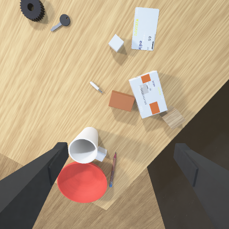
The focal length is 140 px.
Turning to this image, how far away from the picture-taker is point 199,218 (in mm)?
524

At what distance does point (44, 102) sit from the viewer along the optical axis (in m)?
0.384

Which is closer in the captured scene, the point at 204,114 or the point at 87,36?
the point at 87,36

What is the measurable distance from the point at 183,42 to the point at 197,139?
59.6 centimetres

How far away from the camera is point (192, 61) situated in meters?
0.344

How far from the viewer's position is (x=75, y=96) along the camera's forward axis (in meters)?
0.377

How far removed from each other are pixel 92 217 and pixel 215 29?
2.107 metres

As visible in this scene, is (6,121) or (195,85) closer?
(195,85)

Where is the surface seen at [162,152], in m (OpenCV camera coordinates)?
(0.325, 0.264, 0.956)

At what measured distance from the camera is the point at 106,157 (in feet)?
1.417

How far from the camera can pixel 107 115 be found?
391mm

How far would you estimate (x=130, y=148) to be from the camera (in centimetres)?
42.1

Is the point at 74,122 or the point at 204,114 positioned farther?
the point at 204,114

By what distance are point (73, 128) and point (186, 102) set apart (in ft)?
1.057

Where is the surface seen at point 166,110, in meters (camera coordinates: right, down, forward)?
(0.127, -0.011, 0.342)

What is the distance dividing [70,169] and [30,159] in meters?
0.128

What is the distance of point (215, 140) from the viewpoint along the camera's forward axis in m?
0.658
